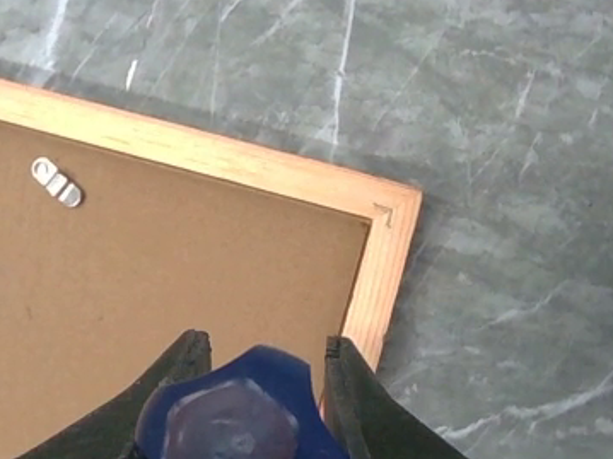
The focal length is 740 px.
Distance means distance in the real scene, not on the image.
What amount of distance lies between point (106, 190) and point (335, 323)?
94 mm

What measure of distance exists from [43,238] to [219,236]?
0.210 feet

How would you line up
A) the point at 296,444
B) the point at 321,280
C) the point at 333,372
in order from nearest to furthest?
the point at 296,444 < the point at 333,372 < the point at 321,280

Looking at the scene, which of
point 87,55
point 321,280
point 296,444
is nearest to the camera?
point 296,444

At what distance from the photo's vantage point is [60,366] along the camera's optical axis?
259 millimetres

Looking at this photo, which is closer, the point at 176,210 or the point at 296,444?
the point at 296,444

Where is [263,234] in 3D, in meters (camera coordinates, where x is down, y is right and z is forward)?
(0.002, -0.015, 0.256)

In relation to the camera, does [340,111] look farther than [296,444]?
Yes

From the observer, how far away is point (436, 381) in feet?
0.844

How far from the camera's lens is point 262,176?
0.250 m

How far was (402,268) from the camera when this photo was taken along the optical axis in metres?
0.246

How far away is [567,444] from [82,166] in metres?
0.195

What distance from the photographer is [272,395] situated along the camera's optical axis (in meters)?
0.090

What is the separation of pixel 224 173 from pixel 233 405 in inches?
6.66

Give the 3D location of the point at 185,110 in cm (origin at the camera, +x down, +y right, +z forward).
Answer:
(-4.3, -4.5, 27.2)

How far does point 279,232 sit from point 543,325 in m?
0.097

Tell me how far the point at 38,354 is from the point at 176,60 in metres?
0.117

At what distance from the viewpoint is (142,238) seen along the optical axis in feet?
0.853

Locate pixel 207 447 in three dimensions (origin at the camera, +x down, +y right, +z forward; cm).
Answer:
(2.6, -1.2, 8.5)

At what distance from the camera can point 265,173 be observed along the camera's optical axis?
25.0cm

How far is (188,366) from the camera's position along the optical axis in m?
0.119

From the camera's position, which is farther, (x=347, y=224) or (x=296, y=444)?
(x=347, y=224)

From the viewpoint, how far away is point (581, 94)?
0.852 ft
